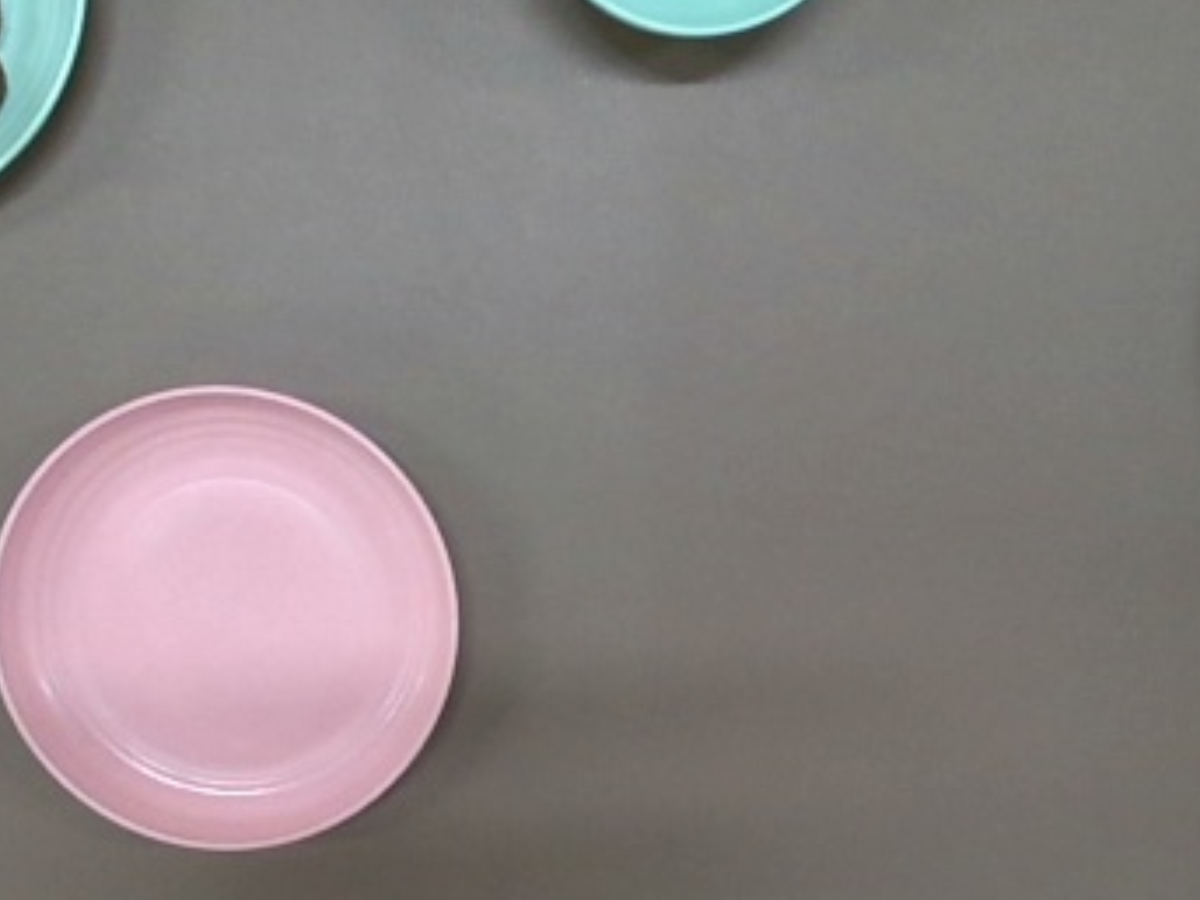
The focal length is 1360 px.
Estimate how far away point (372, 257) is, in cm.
57.4
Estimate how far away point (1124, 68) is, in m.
0.57
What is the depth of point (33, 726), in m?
0.57
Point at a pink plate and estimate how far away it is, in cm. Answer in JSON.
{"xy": [222, 572], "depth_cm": 58.8}
